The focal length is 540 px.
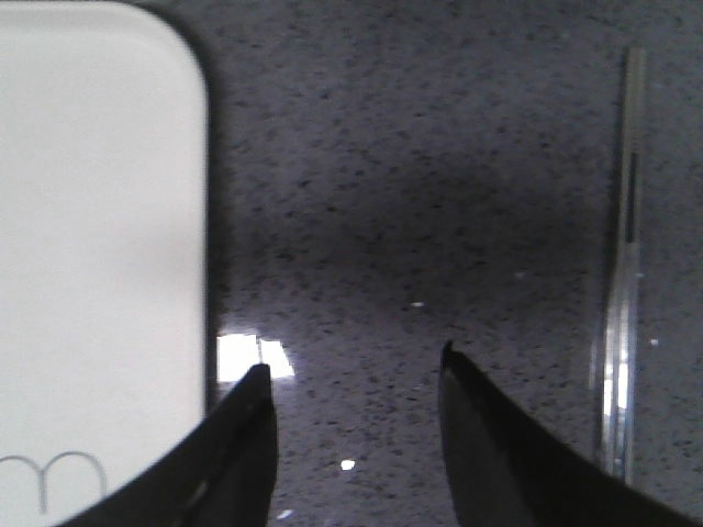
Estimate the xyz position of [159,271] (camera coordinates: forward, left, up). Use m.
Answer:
(0.203, 0.070, -0.008)

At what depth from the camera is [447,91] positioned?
208 mm

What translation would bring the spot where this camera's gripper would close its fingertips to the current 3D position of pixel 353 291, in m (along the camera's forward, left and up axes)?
(0.094, 0.001, 0.016)

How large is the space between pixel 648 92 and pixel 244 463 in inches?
8.24

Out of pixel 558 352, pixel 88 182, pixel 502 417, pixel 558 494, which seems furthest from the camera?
pixel 558 352

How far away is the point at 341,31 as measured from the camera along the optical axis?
203 millimetres

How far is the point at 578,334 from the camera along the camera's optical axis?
219mm

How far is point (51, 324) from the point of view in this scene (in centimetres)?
20.2

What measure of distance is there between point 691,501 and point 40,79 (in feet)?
1.001

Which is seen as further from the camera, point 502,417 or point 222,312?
point 222,312

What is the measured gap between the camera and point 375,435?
0.216 meters

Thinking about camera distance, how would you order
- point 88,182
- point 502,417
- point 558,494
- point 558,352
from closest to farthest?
point 558,494 < point 502,417 < point 88,182 < point 558,352

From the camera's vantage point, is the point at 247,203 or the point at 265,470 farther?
the point at 247,203

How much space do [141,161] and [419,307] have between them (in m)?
0.118

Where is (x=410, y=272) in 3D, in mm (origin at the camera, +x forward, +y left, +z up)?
(212, -24, -9)

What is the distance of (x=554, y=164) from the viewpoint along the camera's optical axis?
0.699 feet

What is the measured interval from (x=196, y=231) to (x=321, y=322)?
5.8 cm

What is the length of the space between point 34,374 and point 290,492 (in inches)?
4.19

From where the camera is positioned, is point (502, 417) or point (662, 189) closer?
point (502, 417)

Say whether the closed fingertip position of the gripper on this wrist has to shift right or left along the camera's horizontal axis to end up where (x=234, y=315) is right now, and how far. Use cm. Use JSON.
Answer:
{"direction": "left", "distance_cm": 4.6}

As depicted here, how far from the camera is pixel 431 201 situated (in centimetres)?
21.0

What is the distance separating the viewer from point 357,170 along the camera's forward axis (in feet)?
0.680

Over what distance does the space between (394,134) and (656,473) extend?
0.578 feet

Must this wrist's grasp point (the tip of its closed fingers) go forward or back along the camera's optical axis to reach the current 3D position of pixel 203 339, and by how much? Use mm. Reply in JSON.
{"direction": "forward", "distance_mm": 81}

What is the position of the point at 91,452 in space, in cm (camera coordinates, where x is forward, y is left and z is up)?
(20.6, 9.7, -7.6)

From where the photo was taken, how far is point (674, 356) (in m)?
0.222

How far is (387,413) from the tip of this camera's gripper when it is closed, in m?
0.105
